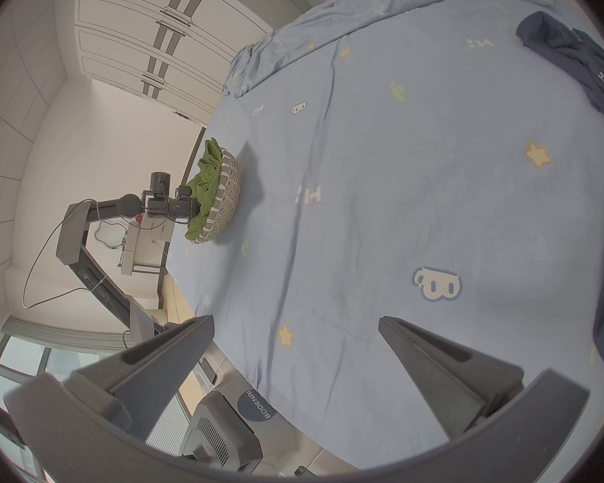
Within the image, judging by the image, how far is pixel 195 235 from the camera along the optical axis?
42.5 cm

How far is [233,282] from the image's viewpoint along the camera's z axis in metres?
0.40

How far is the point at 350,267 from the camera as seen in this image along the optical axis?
9.27 inches

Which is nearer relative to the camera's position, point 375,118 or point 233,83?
point 375,118

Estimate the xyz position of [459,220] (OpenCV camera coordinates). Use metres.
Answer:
(0.172, -0.020, 0.160)

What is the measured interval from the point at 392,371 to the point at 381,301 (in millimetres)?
87

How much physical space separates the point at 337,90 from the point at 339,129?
0.12m

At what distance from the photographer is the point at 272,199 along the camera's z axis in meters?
0.36

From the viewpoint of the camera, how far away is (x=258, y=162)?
16.87 inches

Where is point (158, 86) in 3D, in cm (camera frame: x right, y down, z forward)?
(-137.6, -148.1, 106.7)

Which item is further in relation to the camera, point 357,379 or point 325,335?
point 325,335

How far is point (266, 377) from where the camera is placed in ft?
0.94

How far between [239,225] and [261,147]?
0.21 metres

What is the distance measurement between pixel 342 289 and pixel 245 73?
949 millimetres

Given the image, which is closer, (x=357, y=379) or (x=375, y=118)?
(x=357, y=379)

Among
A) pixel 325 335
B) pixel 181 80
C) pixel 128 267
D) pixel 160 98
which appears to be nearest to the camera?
pixel 325 335

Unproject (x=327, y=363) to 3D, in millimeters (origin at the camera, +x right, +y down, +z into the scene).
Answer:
(37, 169, 226)

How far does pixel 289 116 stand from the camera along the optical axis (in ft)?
1.27

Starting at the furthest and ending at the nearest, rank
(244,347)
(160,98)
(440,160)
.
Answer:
(160,98) → (244,347) → (440,160)

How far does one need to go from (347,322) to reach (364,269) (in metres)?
0.07

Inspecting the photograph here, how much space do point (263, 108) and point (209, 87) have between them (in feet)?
4.46

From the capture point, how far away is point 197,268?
1.822 ft

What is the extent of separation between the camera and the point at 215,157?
0.41 meters
